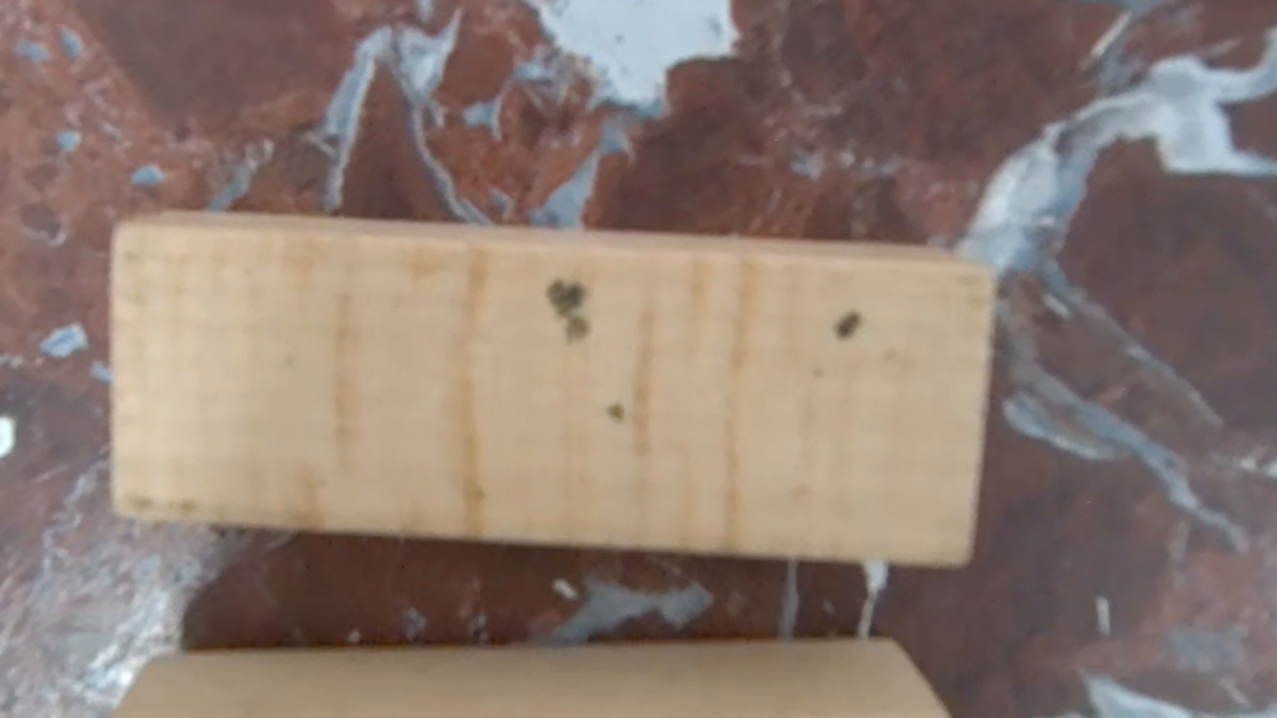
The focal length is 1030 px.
In real life, the plain plank seen at [546, 390] is about 7.5 cm long.
From the lens, the inscribed plank seen at [514, 696] is about 9.4 cm away.
To fit around the plain plank seen at [546, 390], the fingers should spread 2.6 cm.
